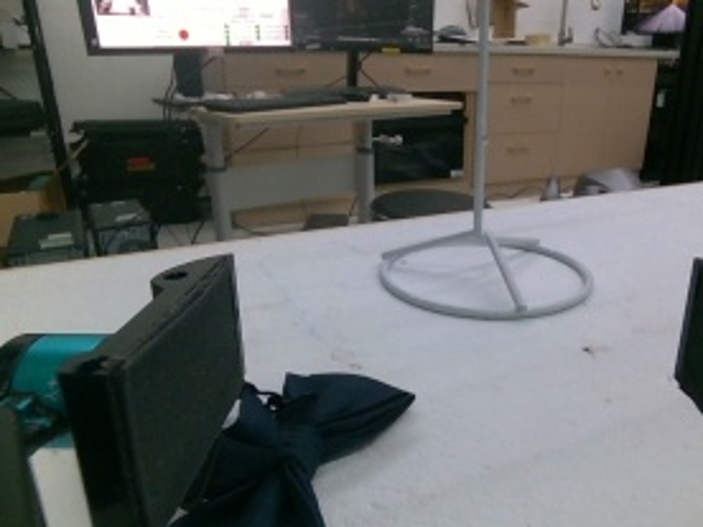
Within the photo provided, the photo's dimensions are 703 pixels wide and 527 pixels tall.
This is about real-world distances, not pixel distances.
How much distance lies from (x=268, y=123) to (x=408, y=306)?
1187 mm

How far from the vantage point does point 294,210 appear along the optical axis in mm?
2728

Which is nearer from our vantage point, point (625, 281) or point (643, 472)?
point (643, 472)

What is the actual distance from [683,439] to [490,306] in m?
0.132

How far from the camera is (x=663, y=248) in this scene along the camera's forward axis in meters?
0.404

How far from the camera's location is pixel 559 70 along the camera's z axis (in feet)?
9.855

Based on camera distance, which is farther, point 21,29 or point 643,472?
point 21,29

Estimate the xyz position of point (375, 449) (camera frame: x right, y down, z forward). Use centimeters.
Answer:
(0.9, 6.8, 20.4)

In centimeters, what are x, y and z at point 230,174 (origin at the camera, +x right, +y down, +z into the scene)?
(-38.8, -29.1, 184.7)

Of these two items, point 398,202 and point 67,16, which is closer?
point 398,202

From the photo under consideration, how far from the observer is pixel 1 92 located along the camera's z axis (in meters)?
2.735

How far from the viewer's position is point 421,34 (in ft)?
6.444

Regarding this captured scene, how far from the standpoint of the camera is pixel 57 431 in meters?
0.073

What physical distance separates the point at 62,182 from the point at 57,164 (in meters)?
0.100

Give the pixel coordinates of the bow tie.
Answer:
(286, 456)

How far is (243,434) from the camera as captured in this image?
0.171m

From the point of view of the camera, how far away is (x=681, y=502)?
0.170m

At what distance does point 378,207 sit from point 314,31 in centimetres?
80.2
